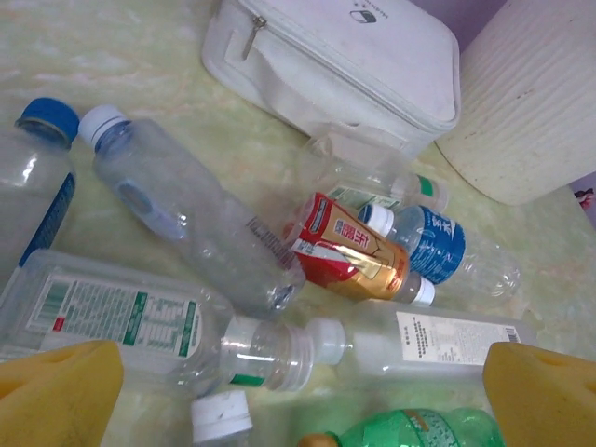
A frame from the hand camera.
Given that the green bottle at x=462, y=427 won't move, must the green-and-white label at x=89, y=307 go left or right to reach it? Answer: right
Toward the green-and-white label: does the green bottle at x=462, y=427 go closer to the camera or farther from the camera? Answer: closer
Is the white-capped bottle at x=164, y=185 less wide than 3 centimeters? Write 1 for yes and 0 for no. Answer: 0
To sit in the horizontal centre of the image, should the white-capped bottle at x=164, y=185 move right or left? Answer: right
For the green-and-white label to reach the white-capped bottle at x=164, y=185, which vertical direction in the image does it need to move? Answer: up
